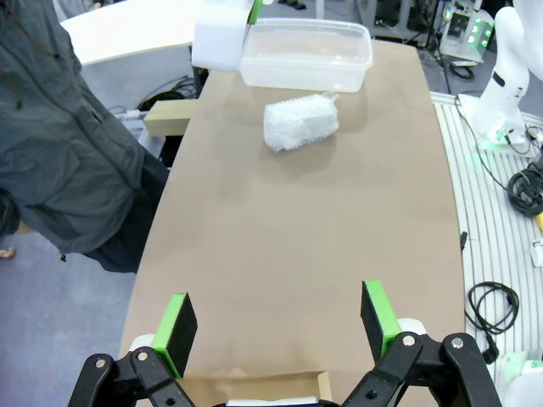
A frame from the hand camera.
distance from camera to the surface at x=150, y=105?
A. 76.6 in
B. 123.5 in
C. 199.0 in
A.
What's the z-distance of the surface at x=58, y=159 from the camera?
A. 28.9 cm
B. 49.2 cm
B.
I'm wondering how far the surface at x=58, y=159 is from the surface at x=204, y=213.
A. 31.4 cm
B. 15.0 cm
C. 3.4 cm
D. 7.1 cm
A.
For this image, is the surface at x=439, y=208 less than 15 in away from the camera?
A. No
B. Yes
A.
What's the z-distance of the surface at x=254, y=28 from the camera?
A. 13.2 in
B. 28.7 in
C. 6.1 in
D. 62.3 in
B.
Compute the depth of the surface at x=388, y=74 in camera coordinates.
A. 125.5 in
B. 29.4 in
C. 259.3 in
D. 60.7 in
B.
